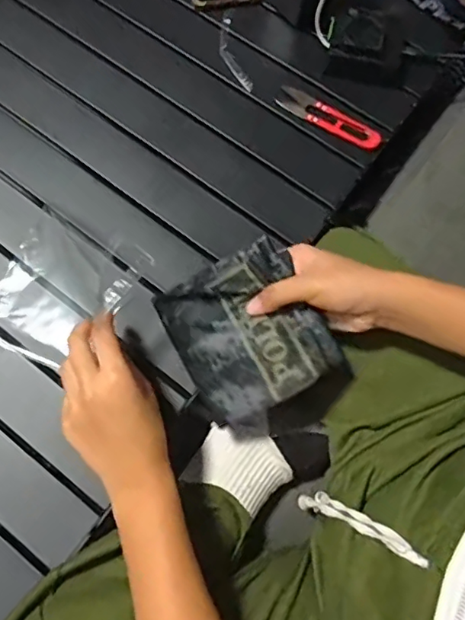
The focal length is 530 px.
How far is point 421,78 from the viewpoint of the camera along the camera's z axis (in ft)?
1.932

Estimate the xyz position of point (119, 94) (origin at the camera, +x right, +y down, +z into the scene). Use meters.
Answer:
(-0.121, -0.232, 0.549)

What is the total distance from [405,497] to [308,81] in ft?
1.395

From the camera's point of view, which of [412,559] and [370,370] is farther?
[370,370]

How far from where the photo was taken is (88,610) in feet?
1.284

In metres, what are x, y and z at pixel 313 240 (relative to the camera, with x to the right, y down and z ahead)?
(0.080, -0.070, 0.531)

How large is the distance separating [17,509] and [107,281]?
20.7cm

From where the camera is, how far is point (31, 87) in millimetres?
546

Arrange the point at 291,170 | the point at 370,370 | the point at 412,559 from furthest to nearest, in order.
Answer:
1. the point at 291,170
2. the point at 370,370
3. the point at 412,559

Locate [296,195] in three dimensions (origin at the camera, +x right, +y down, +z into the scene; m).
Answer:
(0.065, -0.118, 0.542)

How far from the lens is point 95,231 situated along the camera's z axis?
0.509 meters

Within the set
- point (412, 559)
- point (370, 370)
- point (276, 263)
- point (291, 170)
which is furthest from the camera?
point (291, 170)

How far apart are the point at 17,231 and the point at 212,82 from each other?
0.870 ft

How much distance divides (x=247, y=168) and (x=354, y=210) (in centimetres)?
18.1

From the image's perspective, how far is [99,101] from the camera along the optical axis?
548 mm

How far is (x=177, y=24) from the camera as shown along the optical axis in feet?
1.919

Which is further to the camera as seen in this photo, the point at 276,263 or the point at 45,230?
the point at 45,230

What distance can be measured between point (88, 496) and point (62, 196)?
28.1 cm

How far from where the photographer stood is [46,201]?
20.22 inches

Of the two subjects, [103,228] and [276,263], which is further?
[103,228]

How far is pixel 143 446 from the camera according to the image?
1.254 ft

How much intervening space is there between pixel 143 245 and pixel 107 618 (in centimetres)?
30.4

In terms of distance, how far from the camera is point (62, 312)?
1.574 ft
